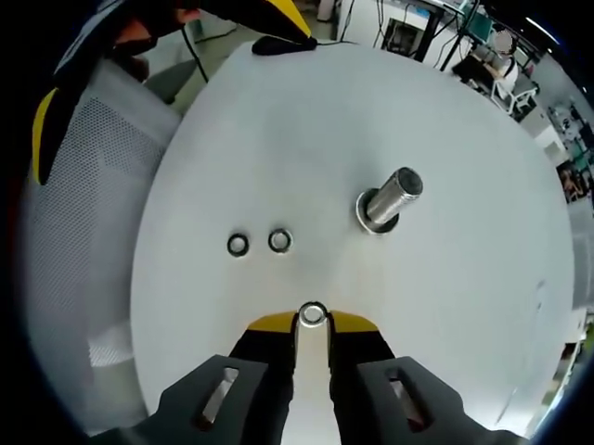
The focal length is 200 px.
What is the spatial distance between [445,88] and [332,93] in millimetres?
249

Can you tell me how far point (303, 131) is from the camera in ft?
0.591

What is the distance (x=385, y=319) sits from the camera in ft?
0.442

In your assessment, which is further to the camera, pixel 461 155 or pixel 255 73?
pixel 255 73

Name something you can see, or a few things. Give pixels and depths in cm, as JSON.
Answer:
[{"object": "white table", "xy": [445, 103], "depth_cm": 21.0}, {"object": "upright bolt", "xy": [390, 197], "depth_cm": 10.5}, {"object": "washer", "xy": [313, 314], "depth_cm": 12.3}]

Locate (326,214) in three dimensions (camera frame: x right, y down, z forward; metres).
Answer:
(0.017, -0.010, 0.157)

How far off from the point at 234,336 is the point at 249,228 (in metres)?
0.088

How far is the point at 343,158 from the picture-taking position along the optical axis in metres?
0.171

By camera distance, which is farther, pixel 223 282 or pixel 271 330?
pixel 223 282

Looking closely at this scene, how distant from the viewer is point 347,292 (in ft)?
0.462

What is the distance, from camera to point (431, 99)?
0.208 metres

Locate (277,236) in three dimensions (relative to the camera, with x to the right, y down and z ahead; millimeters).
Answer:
(-21, 8, 152)

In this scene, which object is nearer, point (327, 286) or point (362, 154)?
point (327, 286)

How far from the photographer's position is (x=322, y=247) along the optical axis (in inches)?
5.91

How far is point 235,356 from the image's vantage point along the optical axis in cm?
6.0

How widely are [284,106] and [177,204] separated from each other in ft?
0.506

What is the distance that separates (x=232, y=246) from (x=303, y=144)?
4.42 inches

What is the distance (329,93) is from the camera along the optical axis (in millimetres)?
199
